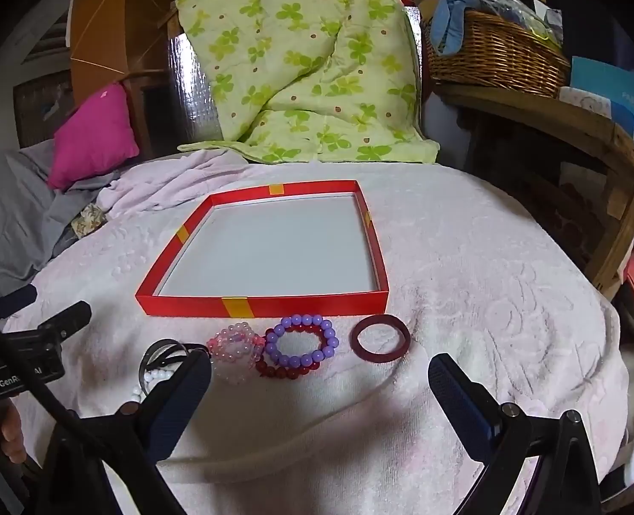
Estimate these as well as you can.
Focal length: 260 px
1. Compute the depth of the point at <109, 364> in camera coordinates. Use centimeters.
19.9 centimetres
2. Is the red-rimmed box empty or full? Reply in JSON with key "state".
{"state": "empty"}
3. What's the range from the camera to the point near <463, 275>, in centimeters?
27.9 centimetres
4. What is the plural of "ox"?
Oxen
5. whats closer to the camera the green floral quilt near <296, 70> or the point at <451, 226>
the point at <451, 226>
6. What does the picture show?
Robot grippers reach over a bed with a white cover, where several bracelets and bands lie in front of a shallow red-edged box, with a green floral cloth and a wicker basket behind.
